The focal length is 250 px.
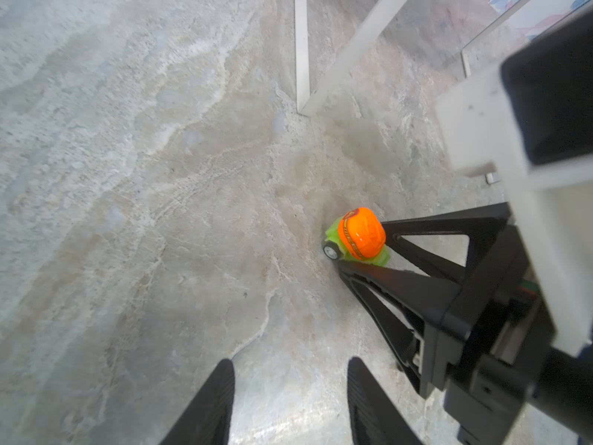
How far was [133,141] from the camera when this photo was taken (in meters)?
0.137

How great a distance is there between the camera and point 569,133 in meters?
0.062

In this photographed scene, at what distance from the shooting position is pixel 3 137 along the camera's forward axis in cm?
11.1

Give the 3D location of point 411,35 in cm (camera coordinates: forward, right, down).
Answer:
(32.1, 14.5, -22.0)

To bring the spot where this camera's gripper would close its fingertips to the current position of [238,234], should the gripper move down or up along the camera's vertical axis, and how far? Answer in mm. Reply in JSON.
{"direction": "up", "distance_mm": 46}

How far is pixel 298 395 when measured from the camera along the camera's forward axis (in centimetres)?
15.0

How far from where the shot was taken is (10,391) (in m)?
0.095

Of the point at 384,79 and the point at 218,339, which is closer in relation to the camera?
the point at 218,339

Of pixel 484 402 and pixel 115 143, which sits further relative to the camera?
pixel 115 143

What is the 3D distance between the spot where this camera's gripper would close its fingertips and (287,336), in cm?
6.3

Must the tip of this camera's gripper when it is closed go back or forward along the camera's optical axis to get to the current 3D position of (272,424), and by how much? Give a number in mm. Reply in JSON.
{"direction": "forward", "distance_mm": 46}

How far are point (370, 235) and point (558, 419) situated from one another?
10.4 centimetres

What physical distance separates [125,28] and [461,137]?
188 millimetres

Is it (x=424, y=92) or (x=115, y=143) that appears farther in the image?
(x=424, y=92)

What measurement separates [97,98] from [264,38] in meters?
0.129

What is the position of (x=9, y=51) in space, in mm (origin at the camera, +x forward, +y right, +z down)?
(119, -139, -77)

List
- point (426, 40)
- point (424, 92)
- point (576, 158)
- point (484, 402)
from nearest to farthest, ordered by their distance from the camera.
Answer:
point (576, 158) → point (484, 402) → point (424, 92) → point (426, 40)

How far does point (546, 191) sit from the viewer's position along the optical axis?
73 mm

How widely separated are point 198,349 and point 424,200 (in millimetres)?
236

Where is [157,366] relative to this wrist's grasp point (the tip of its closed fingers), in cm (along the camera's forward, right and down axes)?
(2.6, -6.5, 1.3)

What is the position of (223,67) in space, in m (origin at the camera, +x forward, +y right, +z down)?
(0.176, -0.051, -0.101)

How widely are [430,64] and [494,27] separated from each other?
112mm

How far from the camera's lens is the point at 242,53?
7.34 inches

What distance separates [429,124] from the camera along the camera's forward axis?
0.294 metres

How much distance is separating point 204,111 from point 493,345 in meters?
0.185

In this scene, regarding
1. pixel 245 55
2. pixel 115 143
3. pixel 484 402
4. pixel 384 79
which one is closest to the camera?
pixel 484 402

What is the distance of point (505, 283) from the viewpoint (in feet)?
0.327
